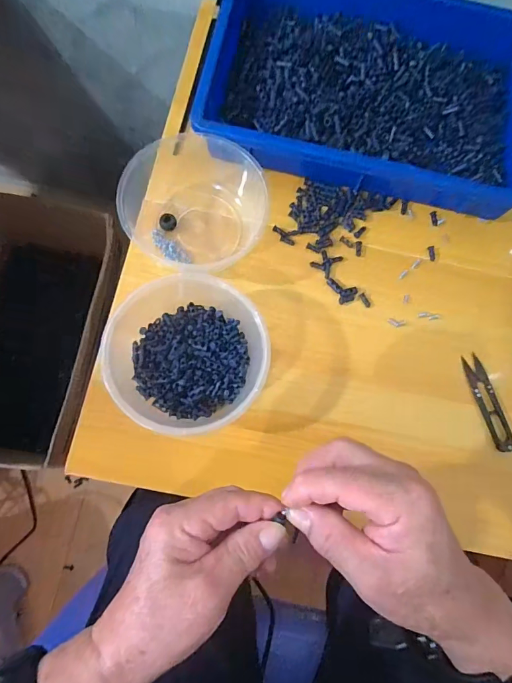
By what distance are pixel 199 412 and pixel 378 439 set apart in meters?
0.18

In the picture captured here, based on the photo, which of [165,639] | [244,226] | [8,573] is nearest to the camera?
[165,639]

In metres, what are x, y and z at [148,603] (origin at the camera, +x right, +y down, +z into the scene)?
(-0.058, 0.144, 0.216)

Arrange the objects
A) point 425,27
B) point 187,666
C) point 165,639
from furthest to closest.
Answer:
1. point 425,27
2. point 187,666
3. point 165,639

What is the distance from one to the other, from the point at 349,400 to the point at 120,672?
0.952ft

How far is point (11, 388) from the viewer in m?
0.92

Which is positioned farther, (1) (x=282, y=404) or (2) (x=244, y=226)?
(2) (x=244, y=226)

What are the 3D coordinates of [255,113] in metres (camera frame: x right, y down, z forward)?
(0.000, -0.248, 0.467)

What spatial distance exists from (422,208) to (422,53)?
190 mm

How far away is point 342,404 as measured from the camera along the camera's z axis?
1.356 feet

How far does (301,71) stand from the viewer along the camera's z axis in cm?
47.0

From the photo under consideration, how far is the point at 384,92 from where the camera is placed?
489 millimetres

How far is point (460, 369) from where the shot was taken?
16.84 inches

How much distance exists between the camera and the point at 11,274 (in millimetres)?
900

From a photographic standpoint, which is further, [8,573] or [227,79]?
[8,573]

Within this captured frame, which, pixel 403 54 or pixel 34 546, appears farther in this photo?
pixel 34 546

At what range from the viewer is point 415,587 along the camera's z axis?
0.21 meters

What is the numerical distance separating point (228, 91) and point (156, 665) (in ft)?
1.73

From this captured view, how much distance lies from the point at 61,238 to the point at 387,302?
0.81 metres

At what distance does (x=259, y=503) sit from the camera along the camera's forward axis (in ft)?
0.83

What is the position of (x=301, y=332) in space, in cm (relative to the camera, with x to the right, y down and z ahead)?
(4.9, -0.8, 43.3)

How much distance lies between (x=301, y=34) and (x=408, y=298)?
322 millimetres

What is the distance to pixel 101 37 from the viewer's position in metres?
0.63
